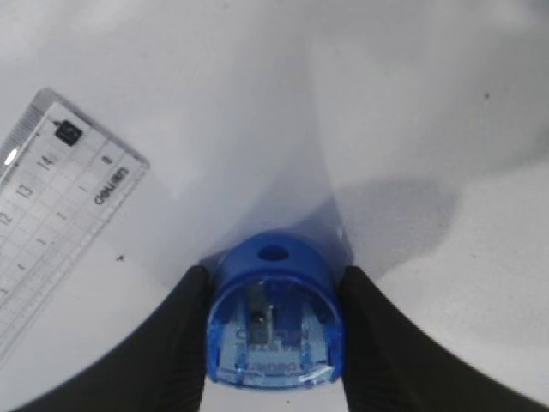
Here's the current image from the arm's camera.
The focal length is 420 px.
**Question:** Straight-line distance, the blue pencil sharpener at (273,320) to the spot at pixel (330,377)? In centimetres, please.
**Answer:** 2.3

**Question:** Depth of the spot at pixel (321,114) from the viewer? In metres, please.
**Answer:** 0.101

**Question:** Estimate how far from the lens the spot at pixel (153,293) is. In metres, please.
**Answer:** 0.125

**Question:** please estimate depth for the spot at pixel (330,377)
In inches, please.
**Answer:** 4.3

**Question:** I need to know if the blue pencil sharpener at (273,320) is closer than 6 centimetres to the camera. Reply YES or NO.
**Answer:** NO

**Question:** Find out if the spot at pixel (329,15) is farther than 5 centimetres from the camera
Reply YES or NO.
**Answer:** YES

